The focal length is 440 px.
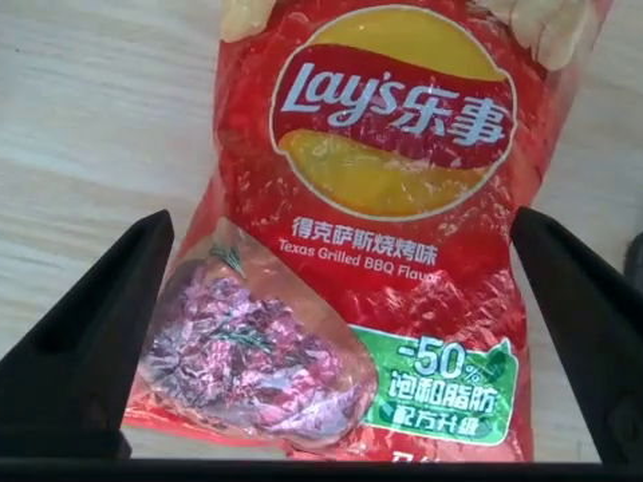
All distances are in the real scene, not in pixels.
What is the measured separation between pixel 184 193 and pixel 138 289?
4.25 inches

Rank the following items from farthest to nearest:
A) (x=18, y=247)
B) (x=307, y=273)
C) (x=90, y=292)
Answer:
(x=18, y=247) → (x=307, y=273) → (x=90, y=292)

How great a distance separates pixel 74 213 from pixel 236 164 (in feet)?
0.306

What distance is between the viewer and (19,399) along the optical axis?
0.064m

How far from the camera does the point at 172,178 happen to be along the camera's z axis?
0.196m

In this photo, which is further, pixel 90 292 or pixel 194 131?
pixel 194 131

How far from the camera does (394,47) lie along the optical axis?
0.145 metres

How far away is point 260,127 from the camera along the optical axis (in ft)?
0.470

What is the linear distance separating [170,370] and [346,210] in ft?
0.245

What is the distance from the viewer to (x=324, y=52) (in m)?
0.144

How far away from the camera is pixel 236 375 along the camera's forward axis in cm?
13.3

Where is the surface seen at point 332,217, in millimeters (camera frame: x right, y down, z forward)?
(3, -7, 139)

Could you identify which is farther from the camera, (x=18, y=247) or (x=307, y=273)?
(x=18, y=247)

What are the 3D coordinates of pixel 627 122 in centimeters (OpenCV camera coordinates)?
(15.5, -6.0, 22.2)

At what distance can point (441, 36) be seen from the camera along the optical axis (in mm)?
147

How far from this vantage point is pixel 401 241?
0.140 m

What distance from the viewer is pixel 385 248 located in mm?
139

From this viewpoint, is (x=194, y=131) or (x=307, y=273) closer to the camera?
(x=307, y=273)

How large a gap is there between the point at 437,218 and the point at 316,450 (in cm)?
8.3

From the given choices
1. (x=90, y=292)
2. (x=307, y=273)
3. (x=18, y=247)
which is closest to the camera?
(x=90, y=292)

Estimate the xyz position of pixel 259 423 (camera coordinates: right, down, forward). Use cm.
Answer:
(-1.9, 5.6, 13.2)

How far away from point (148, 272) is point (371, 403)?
7.9 centimetres

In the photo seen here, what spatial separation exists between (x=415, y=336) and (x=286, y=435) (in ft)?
0.166
